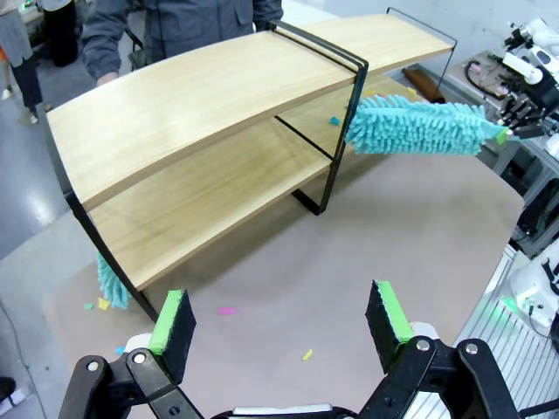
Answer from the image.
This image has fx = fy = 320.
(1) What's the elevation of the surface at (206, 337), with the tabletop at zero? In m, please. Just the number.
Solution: 0.000
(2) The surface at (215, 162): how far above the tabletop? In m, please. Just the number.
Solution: 0.158
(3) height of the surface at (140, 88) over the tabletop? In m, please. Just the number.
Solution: 0.341
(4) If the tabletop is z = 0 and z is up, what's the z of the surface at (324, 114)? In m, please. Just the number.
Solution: 0.159
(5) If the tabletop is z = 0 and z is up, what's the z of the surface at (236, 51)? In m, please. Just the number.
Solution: 0.342
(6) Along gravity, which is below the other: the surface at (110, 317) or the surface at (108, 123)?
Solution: surface at (110, 317)
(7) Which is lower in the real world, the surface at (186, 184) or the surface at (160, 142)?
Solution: surface at (186, 184)
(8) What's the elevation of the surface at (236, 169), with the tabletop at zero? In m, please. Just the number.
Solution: 0.159
